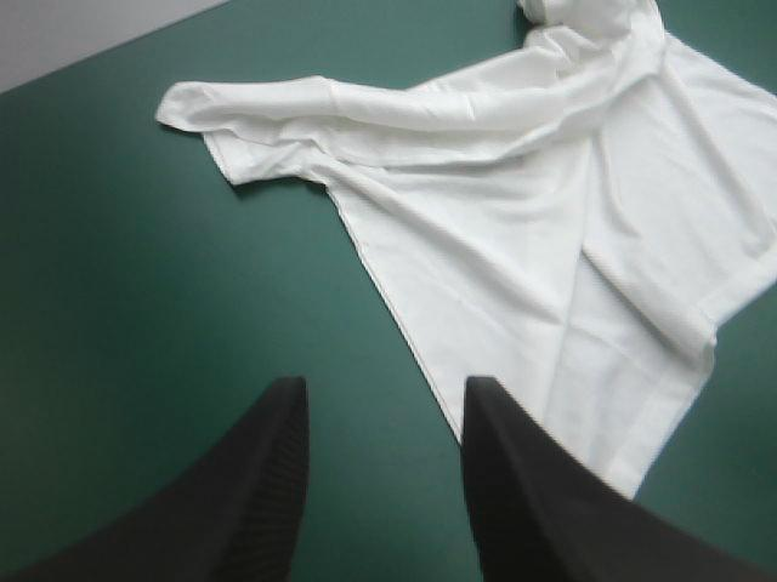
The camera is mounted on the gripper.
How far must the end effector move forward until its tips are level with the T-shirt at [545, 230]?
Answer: 37.9 cm
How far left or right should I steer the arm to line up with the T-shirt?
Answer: right 13.8 cm
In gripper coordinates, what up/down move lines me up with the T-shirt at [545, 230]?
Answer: down 8.3 cm
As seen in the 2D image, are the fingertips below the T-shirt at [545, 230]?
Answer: yes
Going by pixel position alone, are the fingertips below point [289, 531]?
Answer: no
